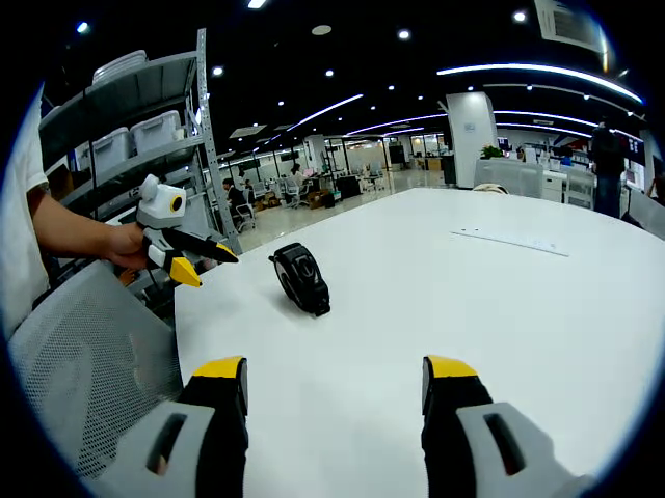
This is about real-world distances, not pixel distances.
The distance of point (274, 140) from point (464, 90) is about 5.1 meters.
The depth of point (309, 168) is 5.4 meters.
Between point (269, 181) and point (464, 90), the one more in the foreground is point (464, 90).
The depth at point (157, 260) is 0.2 meters.
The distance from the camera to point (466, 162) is 4.1 meters.
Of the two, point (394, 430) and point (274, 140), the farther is point (274, 140).
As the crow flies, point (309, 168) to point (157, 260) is 5.7 meters.
